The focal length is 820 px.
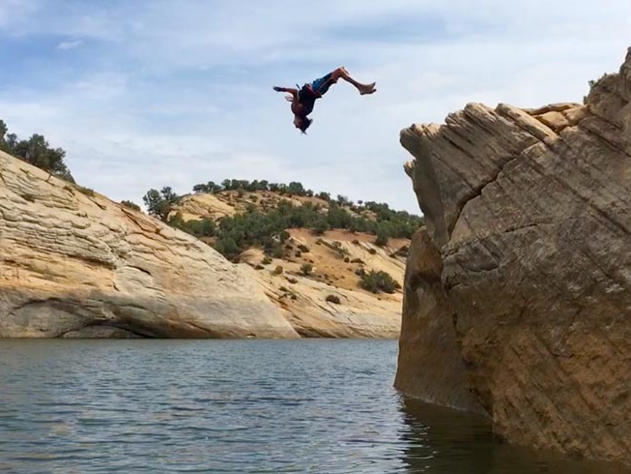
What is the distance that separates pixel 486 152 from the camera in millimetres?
15314

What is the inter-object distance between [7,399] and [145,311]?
1226 inches

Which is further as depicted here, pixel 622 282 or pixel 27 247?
pixel 27 247

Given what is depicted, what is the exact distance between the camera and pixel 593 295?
1241 centimetres

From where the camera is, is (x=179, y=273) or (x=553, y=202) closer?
(x=553, y=202)

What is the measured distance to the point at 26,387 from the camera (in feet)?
68.6

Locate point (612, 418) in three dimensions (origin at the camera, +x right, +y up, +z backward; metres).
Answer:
(4.37, -2.67, -12.17)

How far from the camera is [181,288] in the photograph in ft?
169

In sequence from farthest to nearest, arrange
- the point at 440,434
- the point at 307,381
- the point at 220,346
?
the point at 220,346, the point at 307,381, the point at 440,434

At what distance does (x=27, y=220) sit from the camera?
46165 millimetres

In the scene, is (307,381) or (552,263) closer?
(552,263)

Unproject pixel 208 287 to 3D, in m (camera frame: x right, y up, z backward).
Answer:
(-6.94, -3.28, -53.31)

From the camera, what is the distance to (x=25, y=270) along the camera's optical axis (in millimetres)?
44667

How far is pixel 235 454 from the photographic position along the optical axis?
1365cm

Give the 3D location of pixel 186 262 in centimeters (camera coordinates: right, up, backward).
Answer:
(-834, -166, -5349)

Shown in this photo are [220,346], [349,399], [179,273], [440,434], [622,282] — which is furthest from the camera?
[179,273]

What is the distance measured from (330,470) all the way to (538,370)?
3821 millimetres

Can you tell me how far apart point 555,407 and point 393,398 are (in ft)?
31.1

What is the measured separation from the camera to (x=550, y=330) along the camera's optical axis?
43.4 feet

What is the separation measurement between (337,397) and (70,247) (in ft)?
96.6

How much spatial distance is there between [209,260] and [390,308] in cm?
1868

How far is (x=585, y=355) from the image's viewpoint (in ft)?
41.3

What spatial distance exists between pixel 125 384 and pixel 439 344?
8870mm
